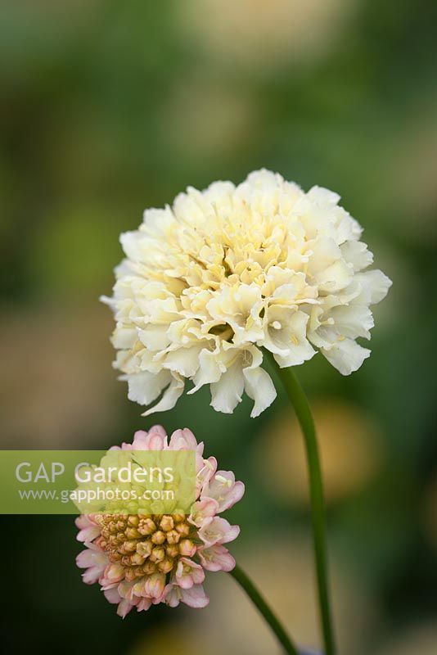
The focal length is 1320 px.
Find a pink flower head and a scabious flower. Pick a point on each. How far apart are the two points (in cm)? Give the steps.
Pink flower head: at (161, 539), depth ≈ 23.4 cm
Scabious flower: at (241, 291), depth ≈ 24.9 cm
Difference across the image ≈ 4.7 cm
Depth difference = 24.9 - 23.4 = 1.5 cm
Distance = √(difference across the image² + depth difference²) = √(4.7² + 1.5²) = 4.9 cm
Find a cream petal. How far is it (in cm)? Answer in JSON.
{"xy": [228, 390], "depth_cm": 25.0}
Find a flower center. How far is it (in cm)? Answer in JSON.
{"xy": [146, 542], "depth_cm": 23.5}
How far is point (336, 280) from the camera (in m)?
0.251
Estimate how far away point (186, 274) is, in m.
0.258
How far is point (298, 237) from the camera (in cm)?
25.7
